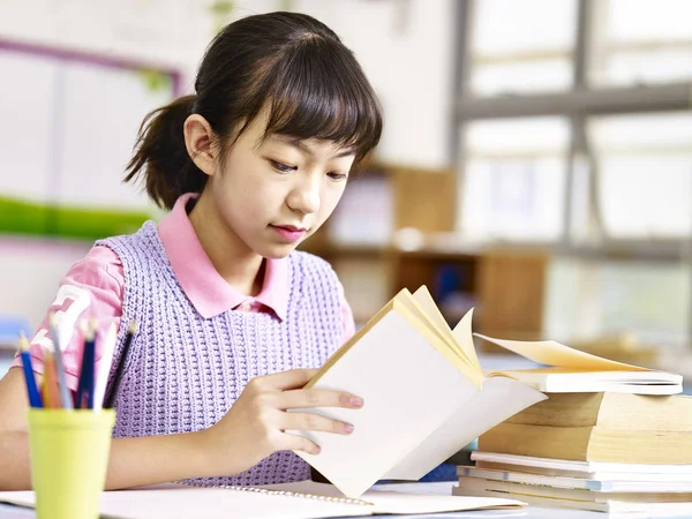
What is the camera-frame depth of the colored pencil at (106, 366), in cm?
131.0
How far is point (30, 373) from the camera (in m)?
1.289
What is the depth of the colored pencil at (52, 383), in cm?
128.4
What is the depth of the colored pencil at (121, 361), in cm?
132.4
